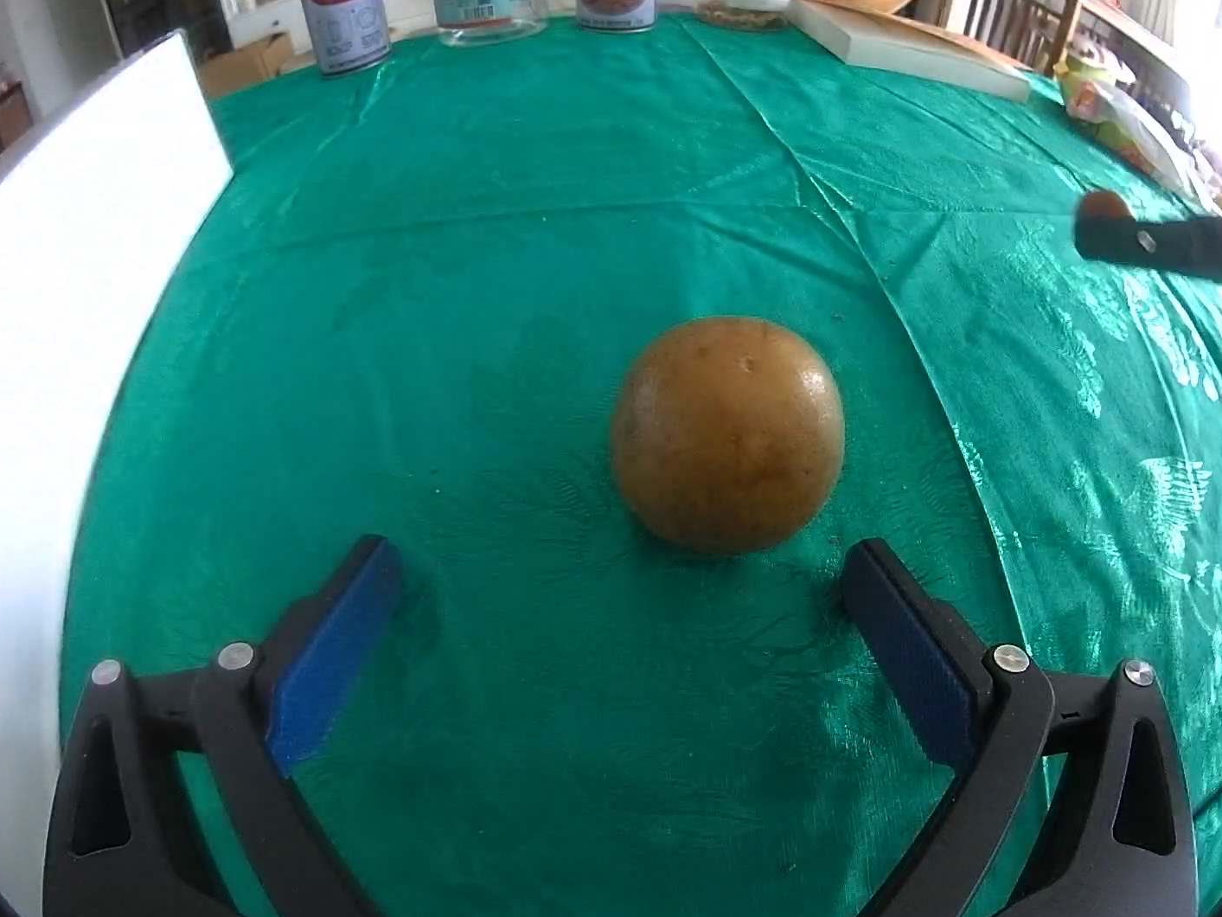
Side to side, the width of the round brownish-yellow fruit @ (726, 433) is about 0.043 m.
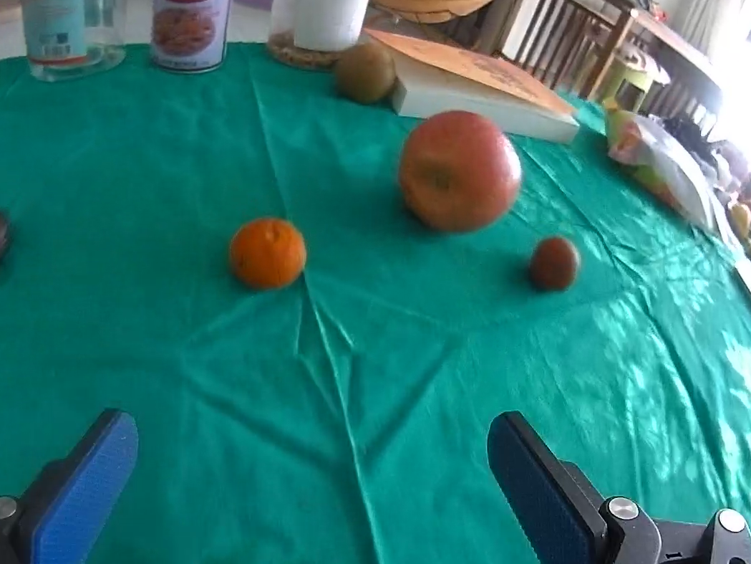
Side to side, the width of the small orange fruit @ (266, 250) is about 0.033 m.
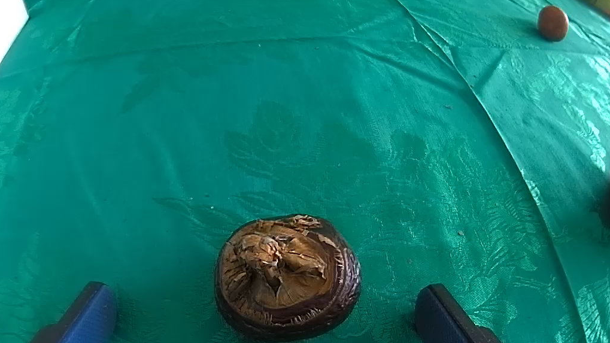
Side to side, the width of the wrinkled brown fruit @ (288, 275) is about 0.040 m.
